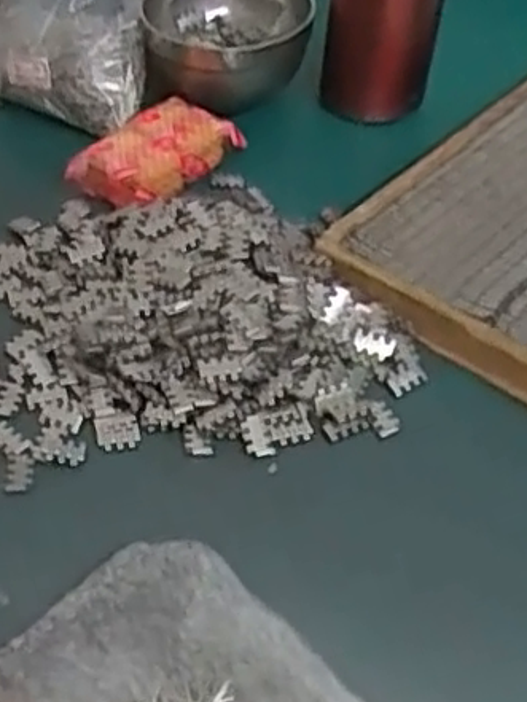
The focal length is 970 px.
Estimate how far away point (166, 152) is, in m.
0.562
